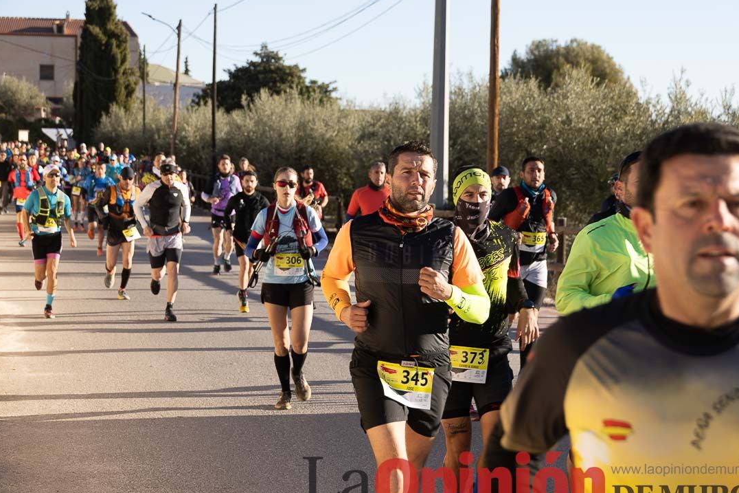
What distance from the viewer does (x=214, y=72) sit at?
38672 millimetres

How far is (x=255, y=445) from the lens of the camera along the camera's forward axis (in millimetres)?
6568

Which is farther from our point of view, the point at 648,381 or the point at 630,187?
the point at 630,187

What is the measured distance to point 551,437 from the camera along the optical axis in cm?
205

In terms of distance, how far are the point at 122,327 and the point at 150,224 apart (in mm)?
1444

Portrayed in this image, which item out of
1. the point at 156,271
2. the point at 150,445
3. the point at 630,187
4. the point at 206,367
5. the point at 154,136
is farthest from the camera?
the point at 154,136

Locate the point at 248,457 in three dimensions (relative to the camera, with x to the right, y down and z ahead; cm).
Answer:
(-83, 144, 629)

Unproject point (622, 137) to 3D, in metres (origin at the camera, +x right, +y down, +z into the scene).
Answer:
(5.79, -2.50, 21.01)

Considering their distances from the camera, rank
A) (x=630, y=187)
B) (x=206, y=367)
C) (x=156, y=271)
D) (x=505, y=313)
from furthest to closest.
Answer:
(x=156, y=271), (x=206, y=367), (x=505, y=313), (x=630, y=187)

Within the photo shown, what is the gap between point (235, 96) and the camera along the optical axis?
66258 mm

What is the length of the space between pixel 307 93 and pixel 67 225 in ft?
158

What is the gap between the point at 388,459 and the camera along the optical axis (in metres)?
4.06

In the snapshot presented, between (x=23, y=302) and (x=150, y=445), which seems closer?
(x=150, y=445)

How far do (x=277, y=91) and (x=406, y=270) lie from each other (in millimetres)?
63171

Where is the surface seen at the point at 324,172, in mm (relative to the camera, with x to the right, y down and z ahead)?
(-1578, -2604, 32294)

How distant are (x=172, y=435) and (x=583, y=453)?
528 centimetres

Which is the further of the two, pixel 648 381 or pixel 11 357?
pixel 11 357

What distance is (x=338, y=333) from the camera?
11.2m

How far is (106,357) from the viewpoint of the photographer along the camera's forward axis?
9.76 metres

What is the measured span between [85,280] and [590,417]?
14959mm

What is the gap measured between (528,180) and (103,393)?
178 inches

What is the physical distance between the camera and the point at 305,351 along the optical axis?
7.73 meters

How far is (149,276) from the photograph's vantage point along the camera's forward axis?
1679cm
